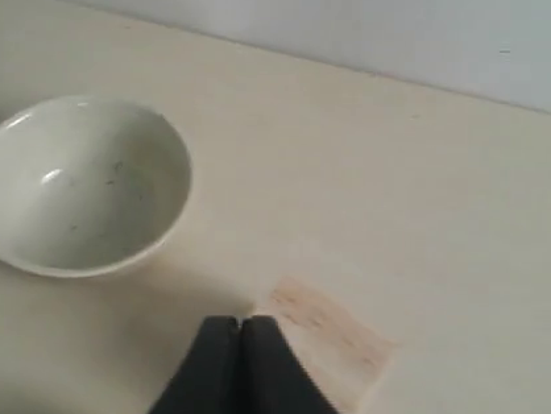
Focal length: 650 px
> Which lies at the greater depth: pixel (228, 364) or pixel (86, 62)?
Pixel (86, 62)
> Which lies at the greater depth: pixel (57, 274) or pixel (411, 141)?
Pixel (411, 141)
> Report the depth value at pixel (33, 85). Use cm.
47.2 centimeters
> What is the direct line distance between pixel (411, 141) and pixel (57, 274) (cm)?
25.7 centimeters
